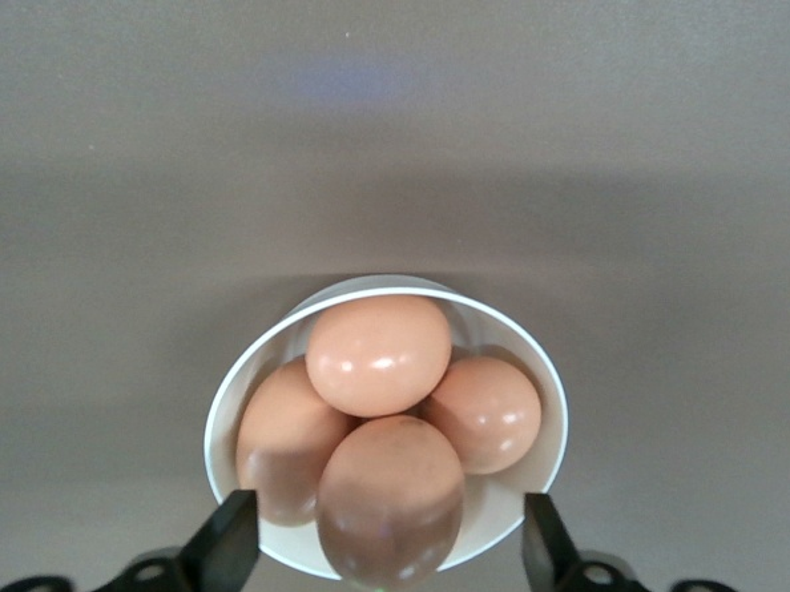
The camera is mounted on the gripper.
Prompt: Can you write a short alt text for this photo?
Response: Brown eggs sit in a white bowl on a plain grey surface, with black gripper fingers at the bottom edge.

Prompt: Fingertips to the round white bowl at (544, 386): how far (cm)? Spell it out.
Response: seven centimetres

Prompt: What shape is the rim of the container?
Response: The rim is round.

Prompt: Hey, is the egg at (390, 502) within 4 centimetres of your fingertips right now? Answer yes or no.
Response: yes

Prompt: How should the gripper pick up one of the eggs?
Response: It should close slowly and squeeze lightly, since the shell could crack.

